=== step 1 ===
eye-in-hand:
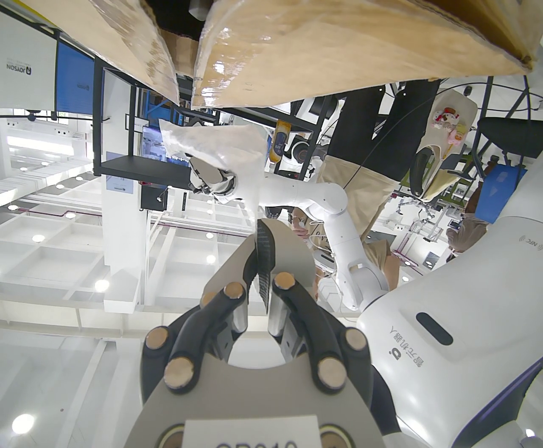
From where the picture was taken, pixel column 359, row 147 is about 83.7 centimetres away.
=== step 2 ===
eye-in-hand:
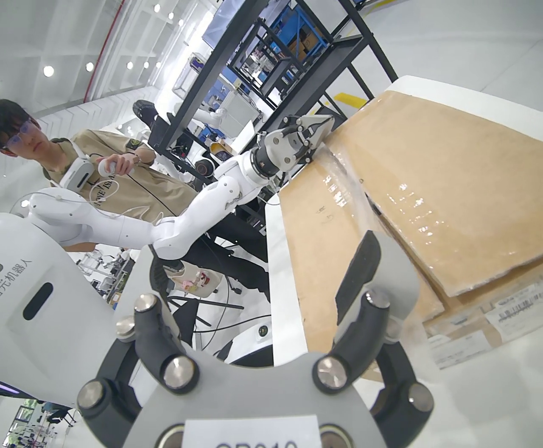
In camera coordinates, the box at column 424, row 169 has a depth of 17.6 centimetres.
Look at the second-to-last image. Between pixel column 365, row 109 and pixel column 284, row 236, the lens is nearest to pixel column 284, row 236.
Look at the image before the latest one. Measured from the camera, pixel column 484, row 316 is 30.7 centimetres away.
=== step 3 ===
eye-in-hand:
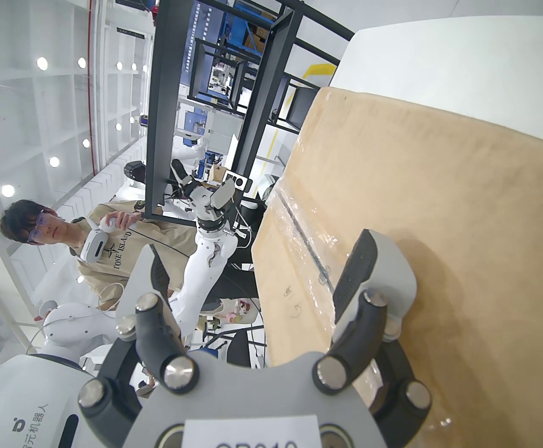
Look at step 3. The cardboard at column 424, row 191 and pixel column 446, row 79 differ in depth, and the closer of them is the cardboard at column 424, row 191.
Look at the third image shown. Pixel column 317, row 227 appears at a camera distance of 17.8 centimetres.
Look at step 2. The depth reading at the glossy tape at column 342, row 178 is 26.1 centimetres.
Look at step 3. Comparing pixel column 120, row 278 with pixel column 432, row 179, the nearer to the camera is pixel column 432, row 179.
